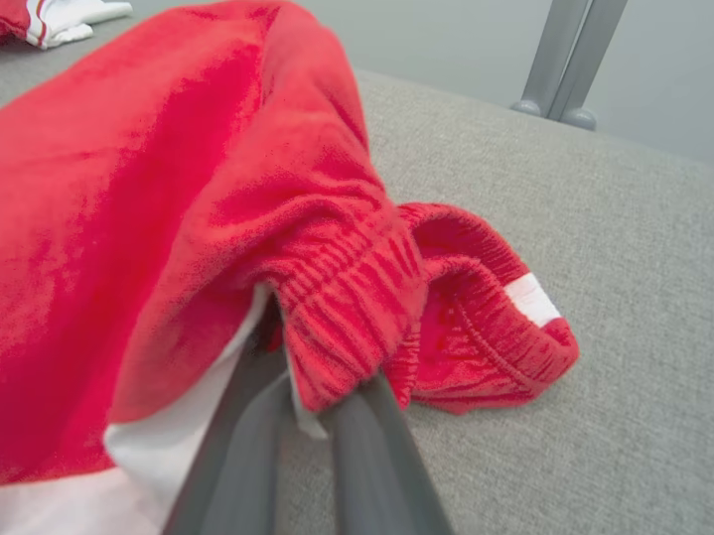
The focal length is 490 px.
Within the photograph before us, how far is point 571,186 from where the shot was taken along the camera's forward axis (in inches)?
10.84

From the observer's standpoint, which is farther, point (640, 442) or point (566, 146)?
point (566, 146)

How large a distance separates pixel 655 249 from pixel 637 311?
0.151 feet

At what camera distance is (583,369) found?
19.1 cm

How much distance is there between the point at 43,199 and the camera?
4.09 inches

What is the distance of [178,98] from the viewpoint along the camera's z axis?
0.422ft

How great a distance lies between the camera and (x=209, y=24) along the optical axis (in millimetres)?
155

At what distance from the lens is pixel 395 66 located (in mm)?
646

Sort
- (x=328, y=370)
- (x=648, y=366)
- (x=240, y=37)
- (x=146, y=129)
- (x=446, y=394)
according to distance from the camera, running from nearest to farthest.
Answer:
(x=328, y=370), (x=146, y=129), (x=240, y=37), (x=446, y=394), (x=648, y=366)

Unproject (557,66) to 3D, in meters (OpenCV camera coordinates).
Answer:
(0.226, -0.228, 0.577)

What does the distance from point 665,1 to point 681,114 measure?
0.396 ft

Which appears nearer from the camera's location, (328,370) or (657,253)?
(328,370)

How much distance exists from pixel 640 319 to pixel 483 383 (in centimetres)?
8.4

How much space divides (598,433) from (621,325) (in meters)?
0.052

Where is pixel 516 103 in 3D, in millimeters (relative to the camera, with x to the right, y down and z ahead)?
(193, -200, 616)

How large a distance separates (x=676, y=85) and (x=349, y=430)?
0.619m

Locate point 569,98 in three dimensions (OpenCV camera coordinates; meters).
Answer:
(0.246, -0.197, 0.597)

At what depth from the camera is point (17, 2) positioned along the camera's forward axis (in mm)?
344

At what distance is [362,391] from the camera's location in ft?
0.238

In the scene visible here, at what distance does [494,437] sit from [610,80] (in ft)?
1.742

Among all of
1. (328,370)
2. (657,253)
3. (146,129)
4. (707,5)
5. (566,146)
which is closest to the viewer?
(328,370)

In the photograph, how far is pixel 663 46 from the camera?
20.72 inches

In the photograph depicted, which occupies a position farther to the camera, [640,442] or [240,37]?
[640,442]
